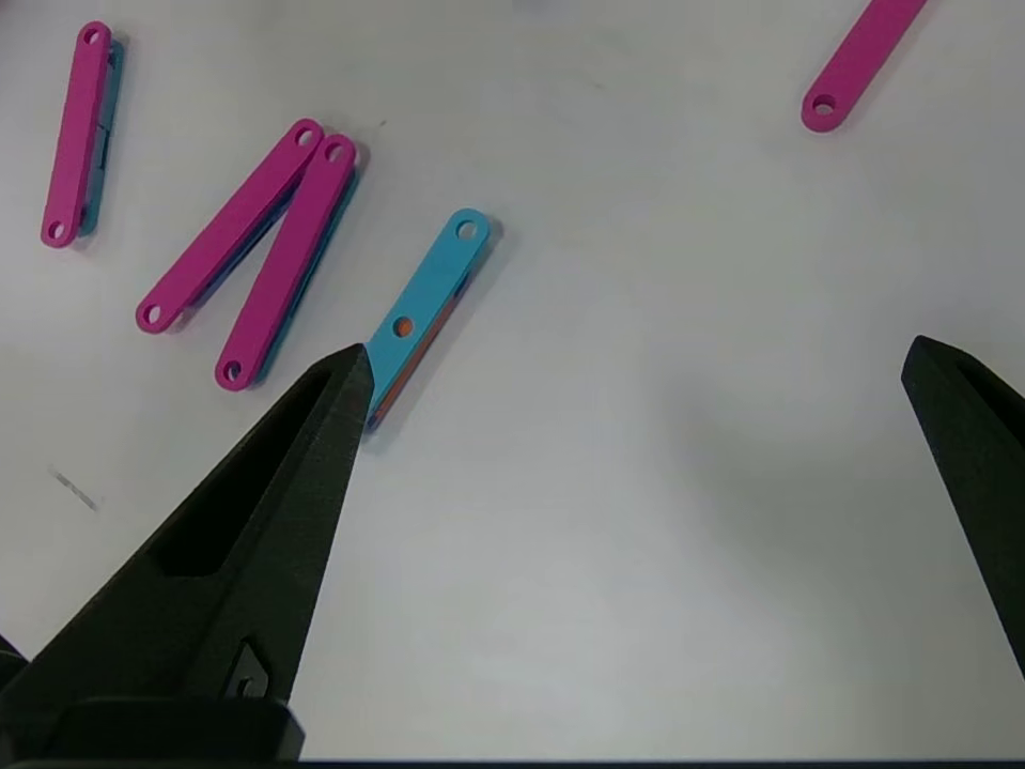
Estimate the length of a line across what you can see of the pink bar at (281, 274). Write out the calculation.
True size ~ 12.8 cm
Edge pixels: (228, 388), (345, 137)
Size in the image = sqrt((345 - 228)**2 + (388 - 137)**2) = 277 px
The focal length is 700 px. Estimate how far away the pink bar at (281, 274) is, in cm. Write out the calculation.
Distance = focal length * true size / size in the image = 700 * 12.8 / 277 = 32.3 cm
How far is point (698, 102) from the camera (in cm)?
30.3
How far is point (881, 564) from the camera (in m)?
0.25
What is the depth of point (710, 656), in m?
0.26
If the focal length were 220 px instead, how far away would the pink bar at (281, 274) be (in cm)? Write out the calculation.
Distance = focal length * true size / size in the image = 220 * 12.8 / 277 = 10.2 cm
